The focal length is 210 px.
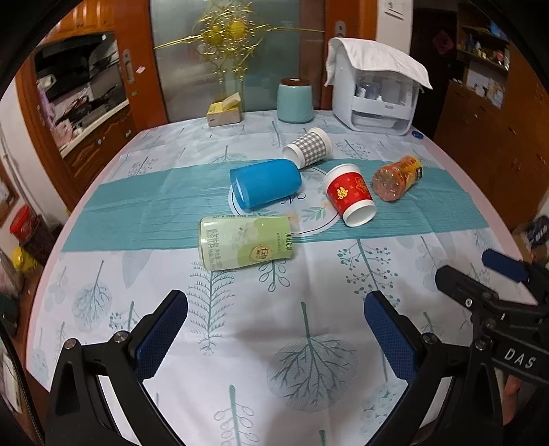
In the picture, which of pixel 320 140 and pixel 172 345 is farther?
pixel 320 140

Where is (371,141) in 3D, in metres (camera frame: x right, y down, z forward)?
(0.279, -0.260, 0.515)

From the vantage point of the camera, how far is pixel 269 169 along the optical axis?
31.1 centimetres

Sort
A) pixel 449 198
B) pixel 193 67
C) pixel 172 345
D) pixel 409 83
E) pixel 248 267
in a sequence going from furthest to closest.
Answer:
pixel 193 67 > pixel 409 83 > pixel 449 198 > pixel 248 267 > pixel 172 345

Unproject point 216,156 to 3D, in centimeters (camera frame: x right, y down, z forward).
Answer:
(-13.0, -17.4, 45.2)

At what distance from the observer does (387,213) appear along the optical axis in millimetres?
330

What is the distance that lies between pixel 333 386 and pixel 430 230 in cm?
30.6

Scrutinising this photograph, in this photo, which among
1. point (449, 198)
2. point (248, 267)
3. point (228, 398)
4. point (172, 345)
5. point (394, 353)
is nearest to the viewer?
point (394, 353)

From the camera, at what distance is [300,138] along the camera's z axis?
1.245ft

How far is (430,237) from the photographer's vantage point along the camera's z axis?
0.962ft

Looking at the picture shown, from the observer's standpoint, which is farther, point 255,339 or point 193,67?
point 193,67

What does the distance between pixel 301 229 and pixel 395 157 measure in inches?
14.60

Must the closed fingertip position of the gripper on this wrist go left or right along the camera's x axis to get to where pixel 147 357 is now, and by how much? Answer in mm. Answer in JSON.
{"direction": "left", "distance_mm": 51}

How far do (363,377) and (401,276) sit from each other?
0.484 ft

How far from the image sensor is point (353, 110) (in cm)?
50.1

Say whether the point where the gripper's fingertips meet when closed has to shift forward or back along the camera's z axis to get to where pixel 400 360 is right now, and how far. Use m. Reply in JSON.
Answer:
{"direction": "back", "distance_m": 0.067}

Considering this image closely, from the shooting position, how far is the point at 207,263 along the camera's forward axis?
0.226 metres

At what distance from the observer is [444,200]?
1.177 ft

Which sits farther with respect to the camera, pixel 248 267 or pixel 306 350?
pixel 248 267

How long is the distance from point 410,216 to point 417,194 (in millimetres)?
84

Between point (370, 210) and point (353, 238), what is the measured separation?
4.9 cm

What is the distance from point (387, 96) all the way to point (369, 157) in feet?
0.855

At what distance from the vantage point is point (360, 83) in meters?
0.442

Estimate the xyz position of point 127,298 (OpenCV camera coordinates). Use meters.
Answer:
(-0.202, 0.091, 0.232)

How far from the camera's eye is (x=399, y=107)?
46.8 cm

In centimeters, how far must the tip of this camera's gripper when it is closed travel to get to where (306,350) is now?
11.8

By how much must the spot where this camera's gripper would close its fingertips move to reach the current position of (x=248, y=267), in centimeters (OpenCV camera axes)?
(-3.2, 0.9, 13.8)
